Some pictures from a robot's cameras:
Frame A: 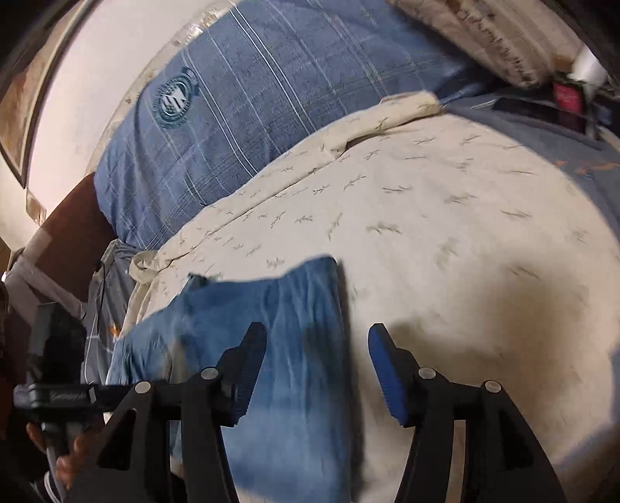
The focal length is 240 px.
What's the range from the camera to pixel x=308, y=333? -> 14.6 cm
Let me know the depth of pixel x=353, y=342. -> 14.3 cm
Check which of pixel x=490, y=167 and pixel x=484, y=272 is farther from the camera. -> pixel x=490, y=167
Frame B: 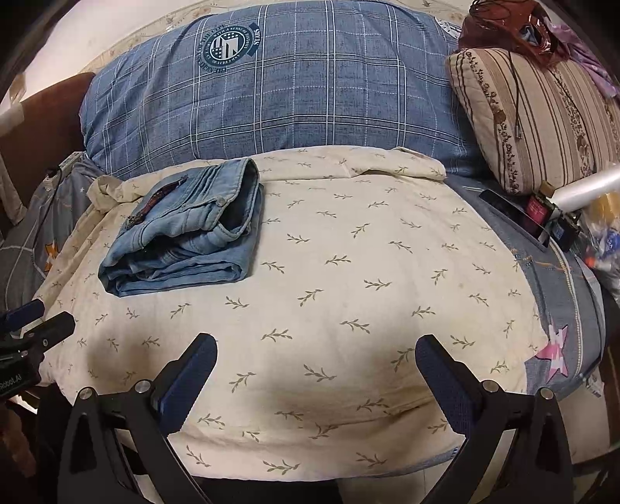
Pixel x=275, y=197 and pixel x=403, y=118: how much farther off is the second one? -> 6.9 cm
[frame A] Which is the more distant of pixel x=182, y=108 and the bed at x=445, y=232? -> pixel x=182, y=108
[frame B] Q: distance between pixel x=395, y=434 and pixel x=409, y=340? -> 8.1 cm
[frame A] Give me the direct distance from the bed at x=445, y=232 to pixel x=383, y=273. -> 5.3 cm
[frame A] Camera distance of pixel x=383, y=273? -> 15.7 cm
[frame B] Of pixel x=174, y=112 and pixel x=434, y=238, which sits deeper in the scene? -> pixel x=174, y=112
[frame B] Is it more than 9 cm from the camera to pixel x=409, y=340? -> yes
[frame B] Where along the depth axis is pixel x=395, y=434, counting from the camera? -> 14.0 cm
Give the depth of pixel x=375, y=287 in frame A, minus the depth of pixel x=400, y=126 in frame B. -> -26.6 cm
